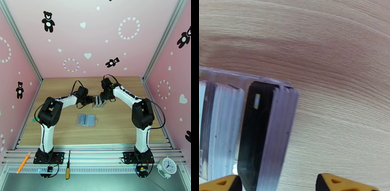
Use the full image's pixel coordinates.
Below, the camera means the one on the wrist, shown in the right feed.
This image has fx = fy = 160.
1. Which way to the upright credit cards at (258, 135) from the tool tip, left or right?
left
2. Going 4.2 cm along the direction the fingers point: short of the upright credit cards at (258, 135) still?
No.
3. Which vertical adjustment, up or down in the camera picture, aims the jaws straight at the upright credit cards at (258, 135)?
up
